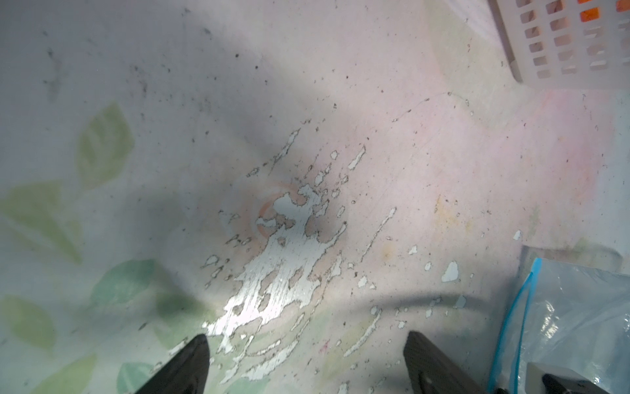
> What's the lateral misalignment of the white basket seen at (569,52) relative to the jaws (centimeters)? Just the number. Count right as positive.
19.8
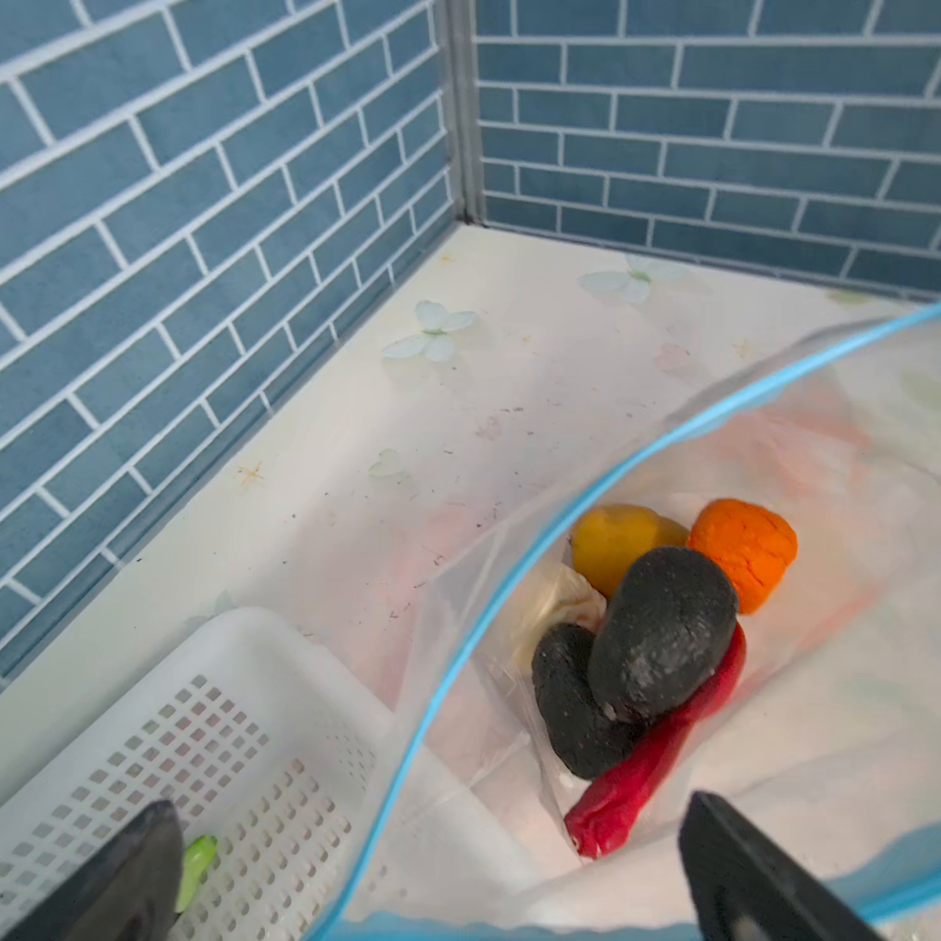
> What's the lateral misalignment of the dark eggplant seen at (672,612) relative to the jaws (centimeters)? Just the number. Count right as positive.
10.9
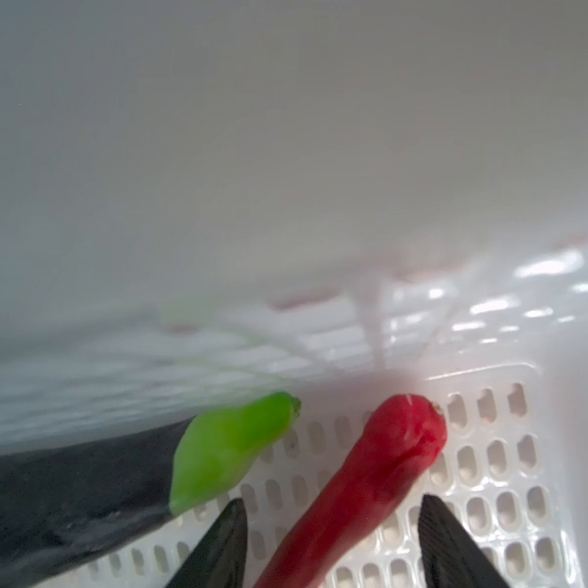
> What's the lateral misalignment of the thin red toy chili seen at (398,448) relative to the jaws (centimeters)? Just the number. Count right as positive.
2.0
